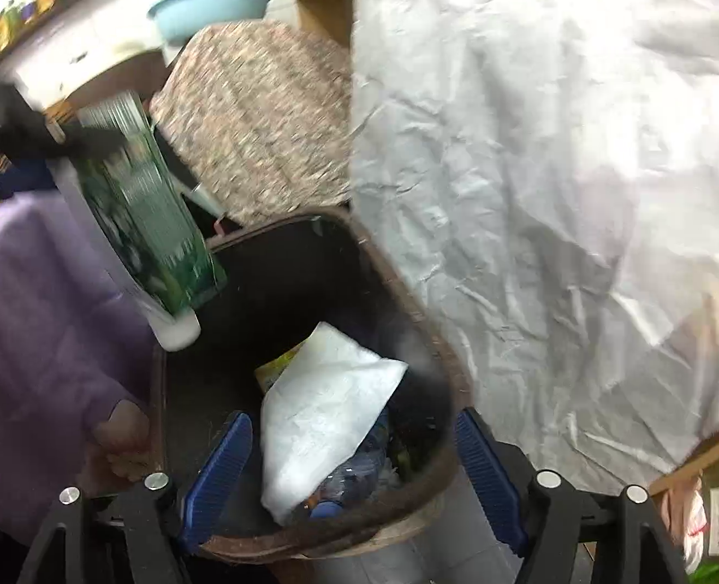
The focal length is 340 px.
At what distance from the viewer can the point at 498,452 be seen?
81 millimetres

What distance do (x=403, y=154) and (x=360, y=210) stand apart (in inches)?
10.76

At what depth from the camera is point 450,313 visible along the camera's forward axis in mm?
588

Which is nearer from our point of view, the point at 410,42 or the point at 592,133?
the point at 592,133

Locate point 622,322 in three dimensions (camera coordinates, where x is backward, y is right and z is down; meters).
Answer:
(-0.201, 0.205, 0.018)

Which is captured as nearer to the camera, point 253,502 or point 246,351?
point 253,502

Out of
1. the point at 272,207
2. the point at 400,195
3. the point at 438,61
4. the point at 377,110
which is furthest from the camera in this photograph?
the point at 272,207

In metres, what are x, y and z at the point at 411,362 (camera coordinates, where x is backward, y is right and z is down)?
(-0.255, 0.041, 0.055)

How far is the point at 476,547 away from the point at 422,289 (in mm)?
548

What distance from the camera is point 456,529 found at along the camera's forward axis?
20.96 inches

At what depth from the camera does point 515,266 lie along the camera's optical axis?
1.252ft

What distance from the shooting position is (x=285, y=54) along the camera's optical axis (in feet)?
2.014

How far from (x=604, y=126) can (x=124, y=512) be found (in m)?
0.333

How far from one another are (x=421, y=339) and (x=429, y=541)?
56.6 cm

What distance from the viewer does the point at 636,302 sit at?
0.613 feet

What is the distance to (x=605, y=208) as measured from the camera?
20.6cm

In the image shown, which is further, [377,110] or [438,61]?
[377,110]

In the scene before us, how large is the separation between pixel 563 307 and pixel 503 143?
19.0 cm

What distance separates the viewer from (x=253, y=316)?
381 millimetres

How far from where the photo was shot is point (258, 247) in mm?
342

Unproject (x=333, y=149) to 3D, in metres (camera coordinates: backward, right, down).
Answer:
(-0.761, -0.062, -0.346)

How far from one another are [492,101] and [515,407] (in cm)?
41.9

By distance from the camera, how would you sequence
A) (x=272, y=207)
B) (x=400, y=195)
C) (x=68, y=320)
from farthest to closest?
(x=272, y=207) > (x=400, y=195) > (x=68, y=320)
